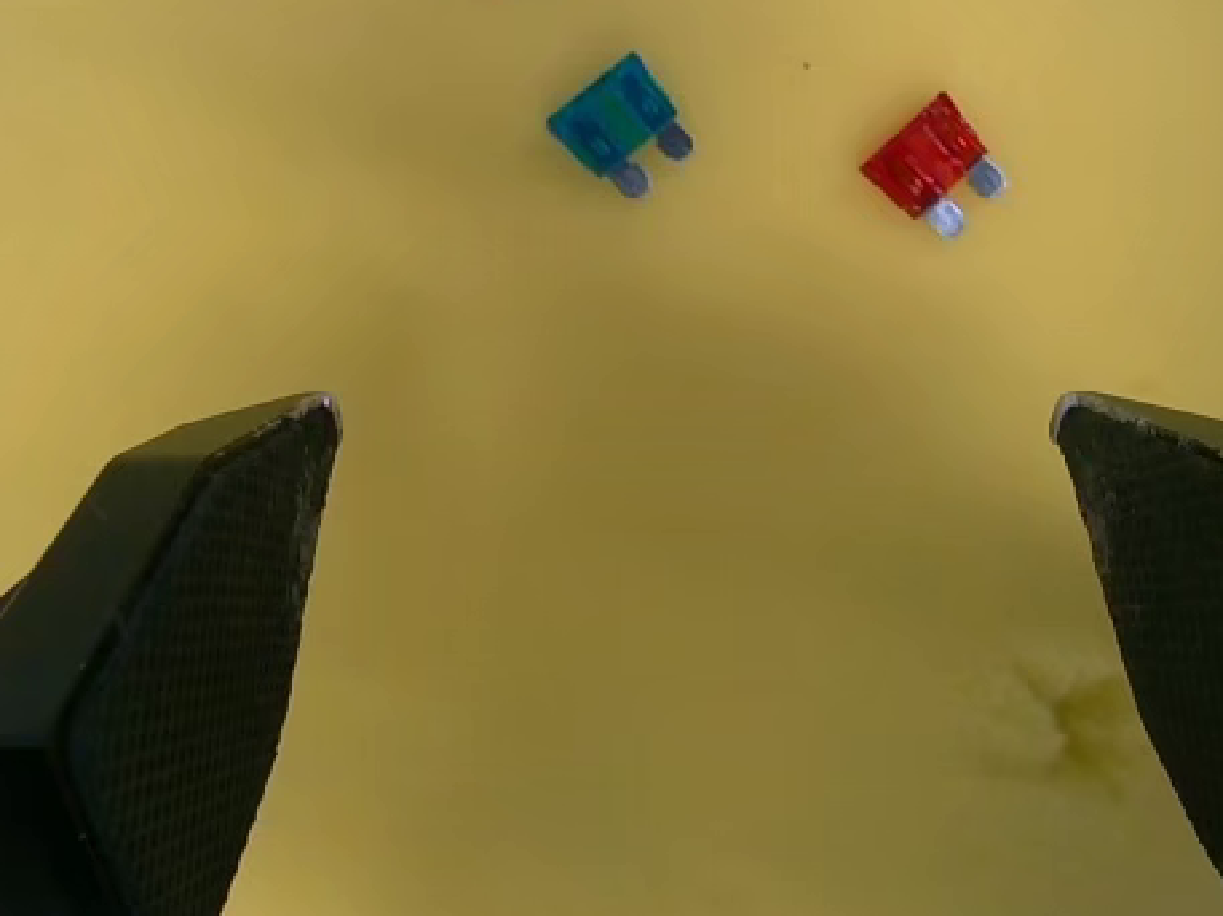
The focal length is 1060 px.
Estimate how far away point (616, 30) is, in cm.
16.0
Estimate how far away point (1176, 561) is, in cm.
8.4
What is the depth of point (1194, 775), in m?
0.080
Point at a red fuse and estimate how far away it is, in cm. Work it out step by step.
Pixel: (935, 148)
Endpoints: (901, 207), (979, 137)
Size in the image = √((979 − 901)² + (207 − 137)²) = 105 px
Physical size ≈ 1.6 cm
Depth = focal length × physical size / size in the image = 1060 × 1.6 / 105 = 16.2 cm
